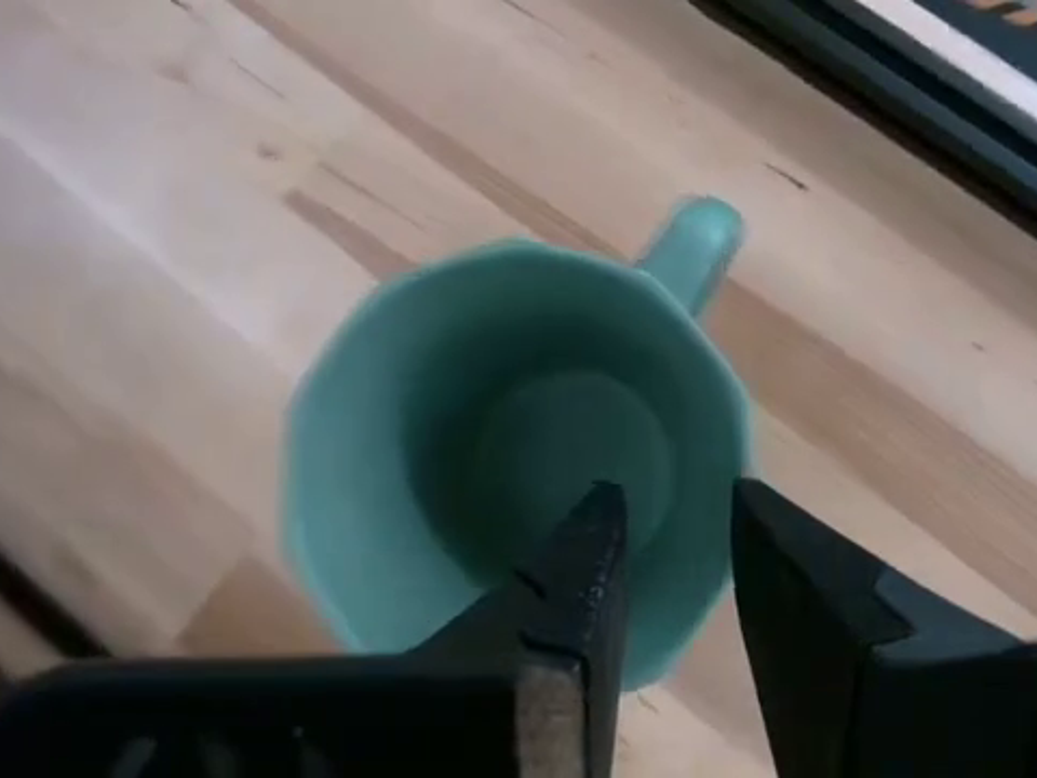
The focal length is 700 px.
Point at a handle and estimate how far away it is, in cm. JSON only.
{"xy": [685, 260], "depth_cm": 14.7}
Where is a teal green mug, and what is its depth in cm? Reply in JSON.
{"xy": [523, 379], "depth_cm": 16.8}
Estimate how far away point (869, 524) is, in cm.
21.8
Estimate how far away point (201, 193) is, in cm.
24.3
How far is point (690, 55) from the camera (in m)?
0.24
